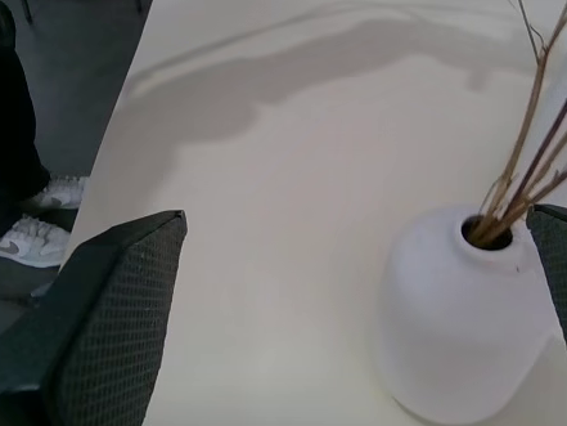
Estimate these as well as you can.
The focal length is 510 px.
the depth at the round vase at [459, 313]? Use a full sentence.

The scene depth at the round vase at [459, 313] is 0.182 metres.

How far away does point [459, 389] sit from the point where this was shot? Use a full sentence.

The scene depth at point [459, 389] is 0.205 metres.

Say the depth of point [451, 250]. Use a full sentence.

The camera is separated from point [451, 250] by 0.188 metres.

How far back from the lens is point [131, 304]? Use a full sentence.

In camera coordinates, point [131, 304] has a depth of 0.077 metres.

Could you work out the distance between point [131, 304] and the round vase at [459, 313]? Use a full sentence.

The actual distance between point [131, 304] and the round vase at [459, 313] is close to 0.139 metres.

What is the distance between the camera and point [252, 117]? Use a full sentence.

Seen from the camera, point [252, 117] lies at a depth of 0.400 metres.

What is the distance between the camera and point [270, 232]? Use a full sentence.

The z-distance from the camera to point [270, 232] is 0.320 metres.

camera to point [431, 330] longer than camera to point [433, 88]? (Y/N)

N

